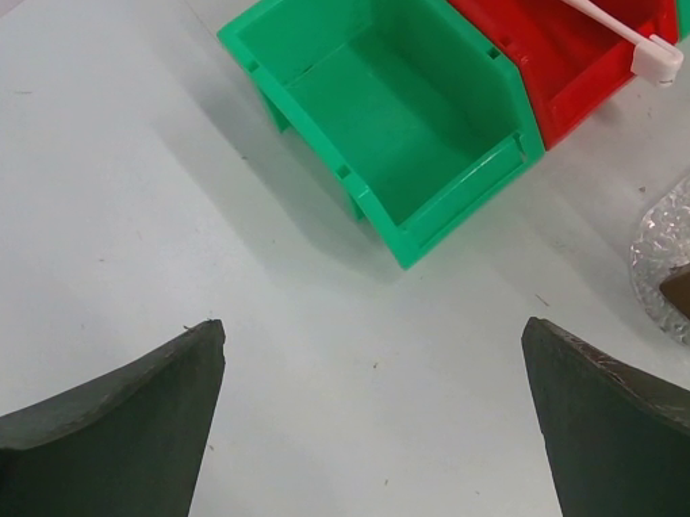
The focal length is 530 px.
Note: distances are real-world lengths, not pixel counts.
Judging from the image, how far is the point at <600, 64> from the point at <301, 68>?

Approx. 207 mm

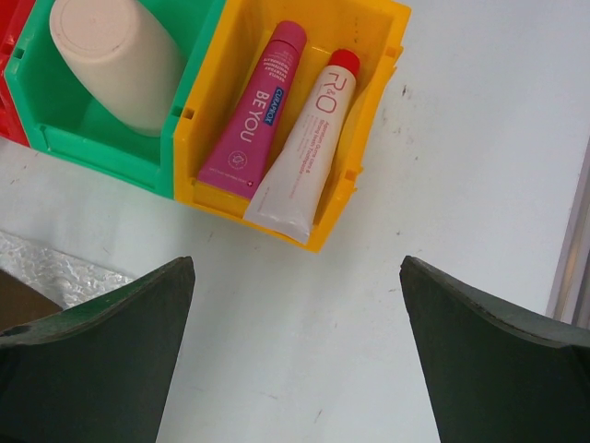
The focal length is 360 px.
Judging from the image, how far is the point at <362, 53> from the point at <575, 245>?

Approx. 249 mm

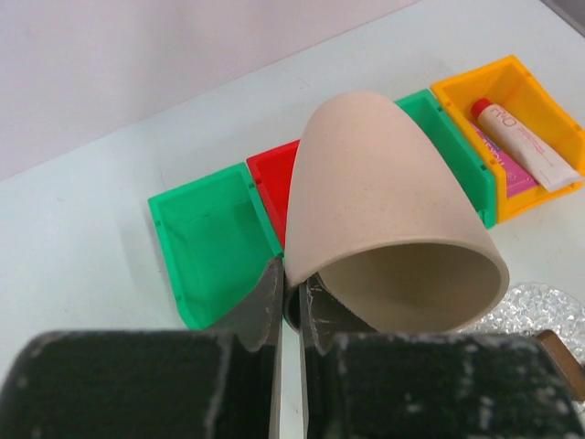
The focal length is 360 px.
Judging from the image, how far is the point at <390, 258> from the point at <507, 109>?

Approx. 408 mm

